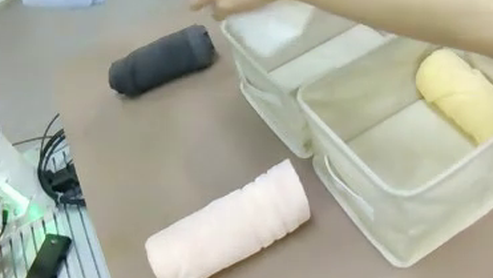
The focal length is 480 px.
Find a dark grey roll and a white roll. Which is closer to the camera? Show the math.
Dark grey roll: at (181, 53), depth: about 87.5 cm
White roll: at (243, 222), depth: about 59.1 cm
Depths: 59.1 < 87.5
Closer: white roll
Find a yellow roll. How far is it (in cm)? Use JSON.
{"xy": [451, 84], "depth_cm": 61.8}
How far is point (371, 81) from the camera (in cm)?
63.6
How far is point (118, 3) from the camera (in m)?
3.052
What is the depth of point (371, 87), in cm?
64.3
